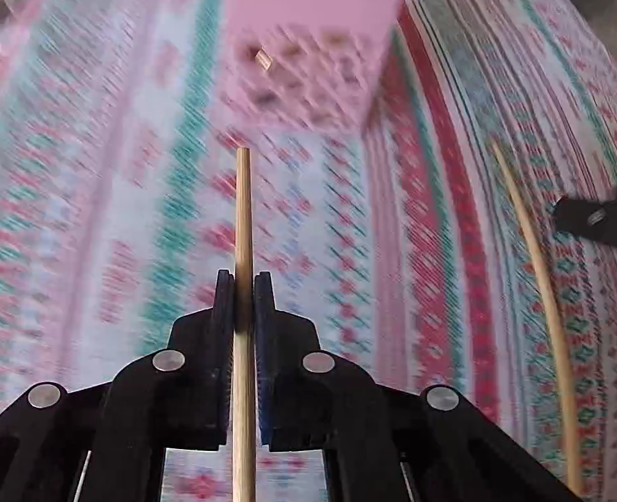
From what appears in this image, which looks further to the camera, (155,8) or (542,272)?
(155,8)

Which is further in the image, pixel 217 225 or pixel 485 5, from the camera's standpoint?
pixel 485 5

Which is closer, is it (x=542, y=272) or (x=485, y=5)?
(x=542, y=272)

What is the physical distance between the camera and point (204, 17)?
23.4cm

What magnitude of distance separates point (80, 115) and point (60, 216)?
0.067 meters

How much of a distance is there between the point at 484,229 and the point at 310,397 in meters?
0.159

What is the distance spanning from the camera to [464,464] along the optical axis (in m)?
0.055

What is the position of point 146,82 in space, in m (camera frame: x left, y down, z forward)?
(0.095, -0.099, 0.208)

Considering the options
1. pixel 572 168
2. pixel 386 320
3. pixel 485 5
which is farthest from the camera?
pixel 485 5

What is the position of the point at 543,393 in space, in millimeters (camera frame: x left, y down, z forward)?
(-119, 75, 166)

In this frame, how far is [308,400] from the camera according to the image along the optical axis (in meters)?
0.073

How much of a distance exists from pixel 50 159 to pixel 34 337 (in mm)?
100

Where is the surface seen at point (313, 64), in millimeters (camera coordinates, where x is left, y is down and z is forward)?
(-4, -80, 159)

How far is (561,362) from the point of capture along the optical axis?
16.1cm

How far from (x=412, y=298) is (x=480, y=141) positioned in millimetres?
111

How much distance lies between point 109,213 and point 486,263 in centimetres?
19.0

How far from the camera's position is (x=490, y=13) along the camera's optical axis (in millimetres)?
282

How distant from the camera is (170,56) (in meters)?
0.218

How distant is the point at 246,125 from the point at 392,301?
0.386 feet

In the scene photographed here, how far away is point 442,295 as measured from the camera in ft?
0.597

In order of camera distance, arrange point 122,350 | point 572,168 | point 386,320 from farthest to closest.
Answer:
point 572,168, point 386,320, point 122,350

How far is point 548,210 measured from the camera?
0.207m

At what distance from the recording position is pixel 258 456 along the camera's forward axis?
146 mm
